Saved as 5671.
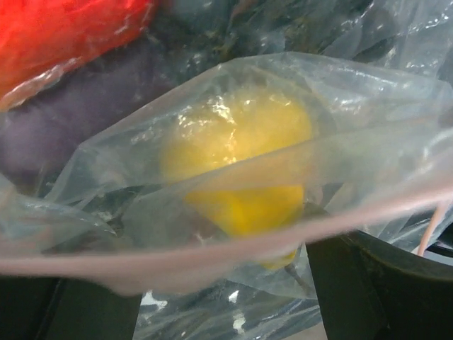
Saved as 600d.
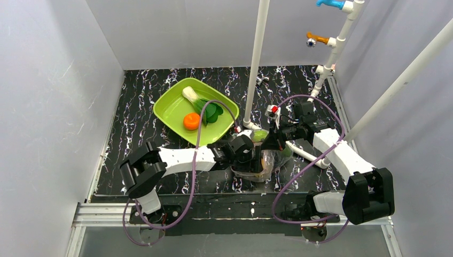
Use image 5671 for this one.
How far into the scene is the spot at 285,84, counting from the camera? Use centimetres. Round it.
18
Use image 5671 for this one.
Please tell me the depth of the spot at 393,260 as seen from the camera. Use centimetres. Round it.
8
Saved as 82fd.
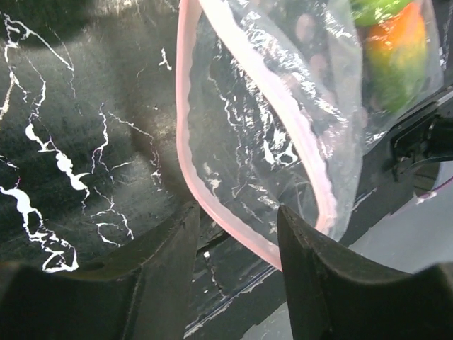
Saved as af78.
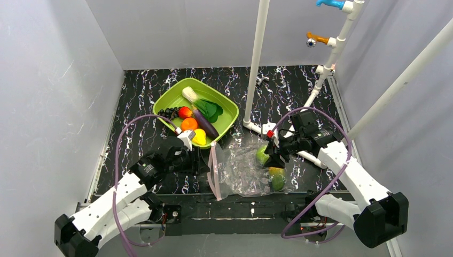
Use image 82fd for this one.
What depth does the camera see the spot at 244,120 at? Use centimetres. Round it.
28
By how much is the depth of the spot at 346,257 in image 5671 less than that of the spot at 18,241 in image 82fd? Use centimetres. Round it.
11
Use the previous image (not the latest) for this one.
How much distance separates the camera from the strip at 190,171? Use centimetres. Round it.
25
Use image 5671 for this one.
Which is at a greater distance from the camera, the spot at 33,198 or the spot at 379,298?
spot at 33,198
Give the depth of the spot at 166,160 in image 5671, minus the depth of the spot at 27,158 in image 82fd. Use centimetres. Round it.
-4
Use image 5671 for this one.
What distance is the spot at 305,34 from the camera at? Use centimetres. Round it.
20
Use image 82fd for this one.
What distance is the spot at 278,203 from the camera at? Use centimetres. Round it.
32
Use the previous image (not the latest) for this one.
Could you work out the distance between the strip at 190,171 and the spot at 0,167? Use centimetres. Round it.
12
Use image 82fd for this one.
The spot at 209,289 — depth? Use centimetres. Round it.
29
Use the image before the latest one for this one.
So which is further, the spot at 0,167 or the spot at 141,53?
spot at 141,53
